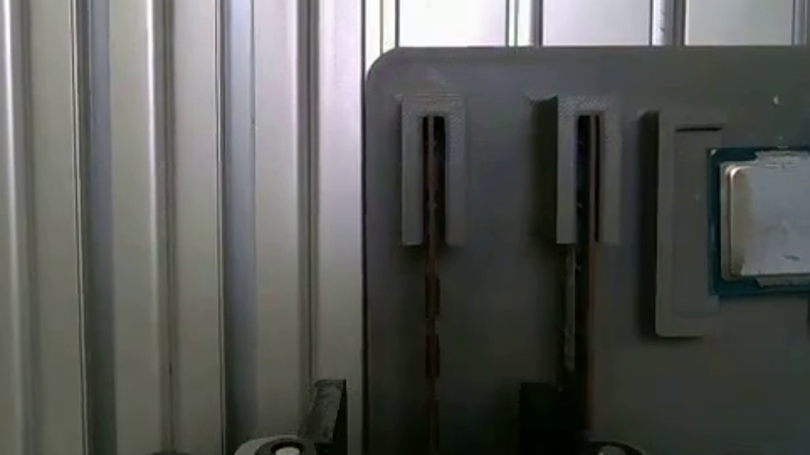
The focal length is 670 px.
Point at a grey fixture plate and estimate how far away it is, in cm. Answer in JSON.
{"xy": [802, 381], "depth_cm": 17.8}
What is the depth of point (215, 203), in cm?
18.1
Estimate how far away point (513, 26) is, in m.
0.178
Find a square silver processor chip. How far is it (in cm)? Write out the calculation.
Pixel: (783, 200)
Edges: (784, 150), (784, 282)
Apparent span = 282 - 150 = 132 px
Real span ≈ 3.3 cm
Depth = focal length × real span / apparent span = 670 × 3.3 / 132 = 16.8 cm
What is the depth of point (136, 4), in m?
0.178
